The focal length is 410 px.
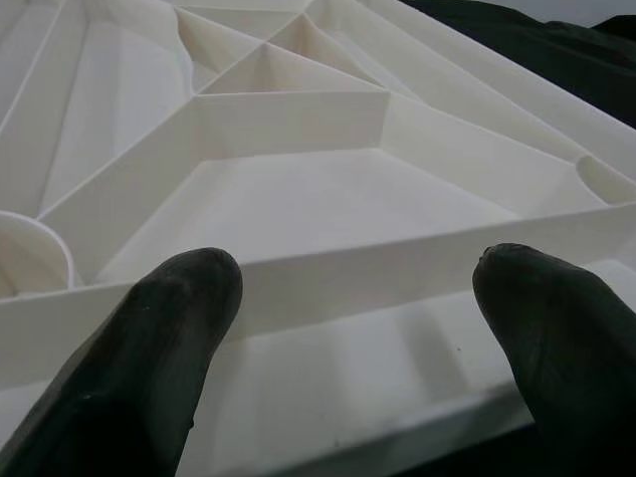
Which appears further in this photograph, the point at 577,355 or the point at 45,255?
the point at 45,255

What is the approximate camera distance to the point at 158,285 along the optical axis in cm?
7.2

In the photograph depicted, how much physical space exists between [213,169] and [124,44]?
0.180m

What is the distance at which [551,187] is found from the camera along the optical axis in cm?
18.4

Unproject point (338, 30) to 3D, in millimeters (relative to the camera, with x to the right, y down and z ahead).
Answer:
(19, -198, 385)

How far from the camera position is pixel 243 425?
0.109m

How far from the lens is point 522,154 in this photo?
0.625 ft

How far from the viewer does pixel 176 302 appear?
7.1cm

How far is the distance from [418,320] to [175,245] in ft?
0.316

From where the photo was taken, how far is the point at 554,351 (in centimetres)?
7.2

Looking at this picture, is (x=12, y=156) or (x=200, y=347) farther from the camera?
(x=12, y=156)

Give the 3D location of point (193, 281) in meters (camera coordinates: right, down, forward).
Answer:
(-0.024, 0.008, 0.078)

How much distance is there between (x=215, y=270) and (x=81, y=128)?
0.180m

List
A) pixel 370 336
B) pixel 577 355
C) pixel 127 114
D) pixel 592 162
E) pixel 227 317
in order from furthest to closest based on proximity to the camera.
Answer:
pixel 127 114, pixel 592 162, pixel 370 336, pixel 227 317, pixel 577 355

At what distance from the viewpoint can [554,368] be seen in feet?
0.237

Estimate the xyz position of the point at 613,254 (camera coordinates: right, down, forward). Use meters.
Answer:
(0.127, 0.007, 0.172)

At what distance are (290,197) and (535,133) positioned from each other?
0.440ft

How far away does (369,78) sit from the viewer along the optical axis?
254 millimetres

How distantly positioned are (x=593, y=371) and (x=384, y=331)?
0.079 metres

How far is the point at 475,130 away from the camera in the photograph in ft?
0.660

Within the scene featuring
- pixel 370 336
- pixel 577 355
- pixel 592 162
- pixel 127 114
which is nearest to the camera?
pixel 577 355

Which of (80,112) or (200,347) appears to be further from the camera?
(80,112)

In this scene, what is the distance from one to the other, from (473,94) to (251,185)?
0.510 ft
